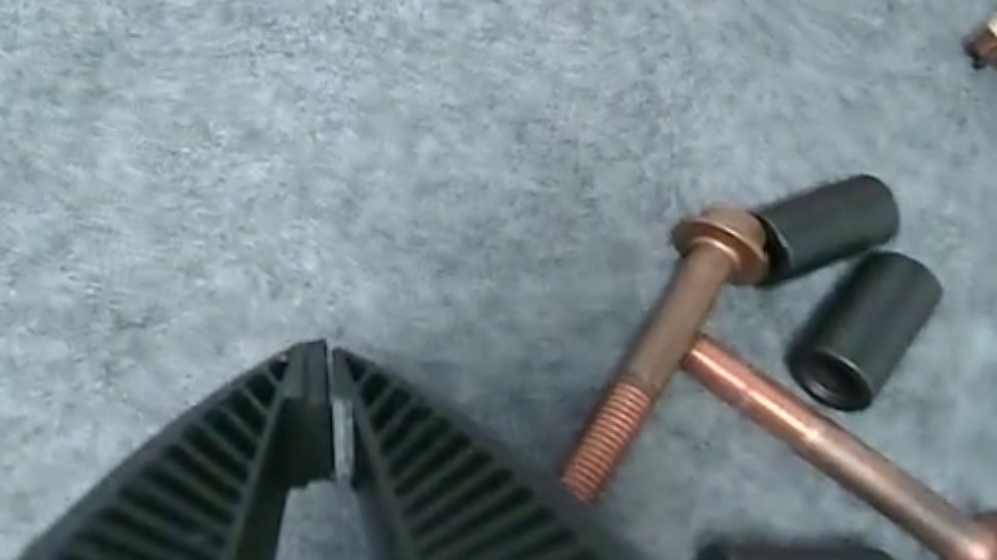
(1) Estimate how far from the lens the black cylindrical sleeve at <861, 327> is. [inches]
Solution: It's 7 inches away.
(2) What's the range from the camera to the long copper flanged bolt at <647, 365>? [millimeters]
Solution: Its depth is about 181 millimeters.
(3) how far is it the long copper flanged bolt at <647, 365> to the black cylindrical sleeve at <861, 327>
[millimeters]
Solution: Approximately 47 millimeters.
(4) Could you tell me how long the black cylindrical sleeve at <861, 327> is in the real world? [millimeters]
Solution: It comes to about 37 millimeters.
